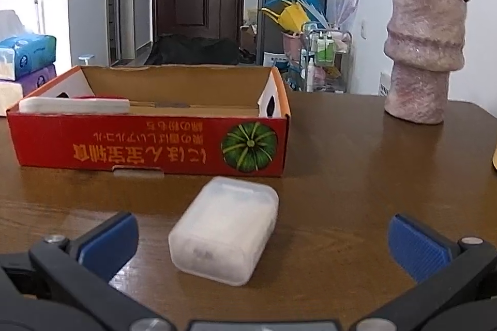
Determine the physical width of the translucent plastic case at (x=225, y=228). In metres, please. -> around 0.068m
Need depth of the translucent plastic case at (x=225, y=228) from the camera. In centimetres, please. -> around 27.5cm
